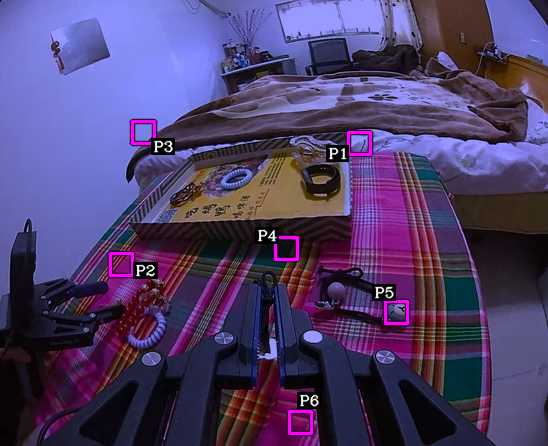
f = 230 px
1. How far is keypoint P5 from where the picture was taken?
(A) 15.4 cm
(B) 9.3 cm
A
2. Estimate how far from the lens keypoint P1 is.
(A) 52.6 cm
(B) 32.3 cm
A
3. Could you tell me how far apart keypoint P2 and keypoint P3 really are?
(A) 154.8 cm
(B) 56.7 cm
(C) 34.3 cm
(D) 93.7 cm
A
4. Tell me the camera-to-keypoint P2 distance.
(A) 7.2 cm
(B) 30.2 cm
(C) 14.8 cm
B
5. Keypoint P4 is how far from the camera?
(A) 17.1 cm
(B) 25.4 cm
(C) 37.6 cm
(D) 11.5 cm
B
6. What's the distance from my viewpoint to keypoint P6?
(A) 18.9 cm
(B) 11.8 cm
B
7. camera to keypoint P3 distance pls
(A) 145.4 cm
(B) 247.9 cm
A
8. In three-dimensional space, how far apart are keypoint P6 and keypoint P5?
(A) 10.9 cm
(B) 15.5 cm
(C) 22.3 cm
A
